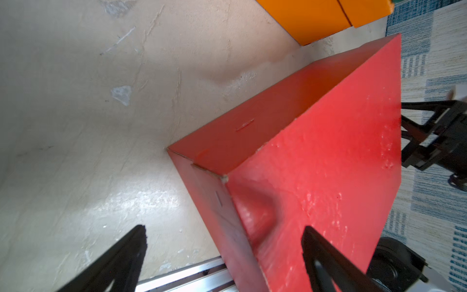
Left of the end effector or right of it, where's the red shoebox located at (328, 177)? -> right
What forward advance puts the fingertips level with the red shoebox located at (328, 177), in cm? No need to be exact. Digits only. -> 5
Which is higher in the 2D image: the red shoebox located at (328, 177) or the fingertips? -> the red shoebox located at (328, 177)
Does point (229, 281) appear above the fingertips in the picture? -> no
